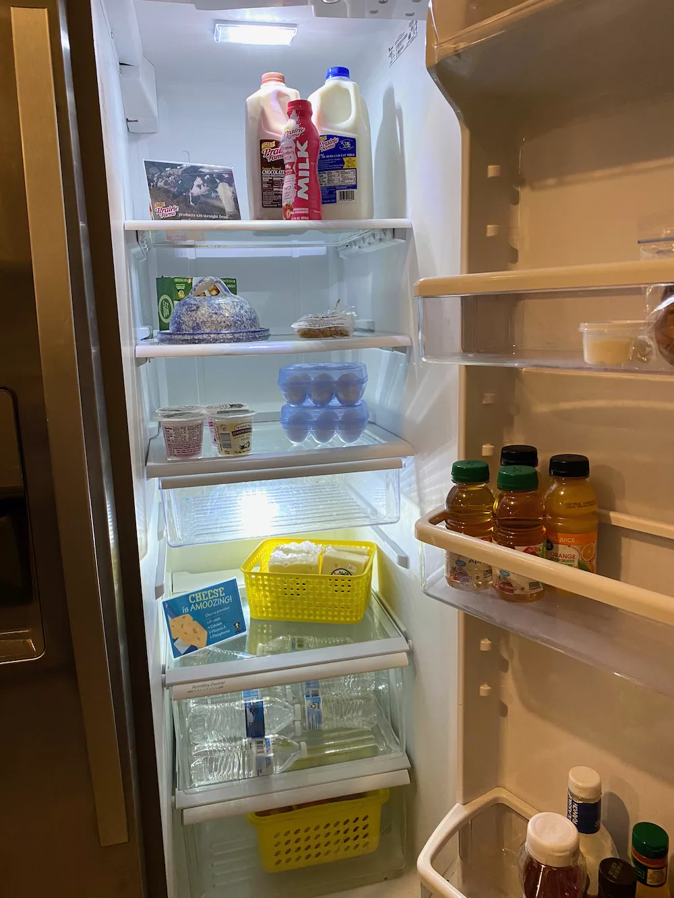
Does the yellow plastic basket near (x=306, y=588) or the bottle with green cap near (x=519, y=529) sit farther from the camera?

yellow plastic basket

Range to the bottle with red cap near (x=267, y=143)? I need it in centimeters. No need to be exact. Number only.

139

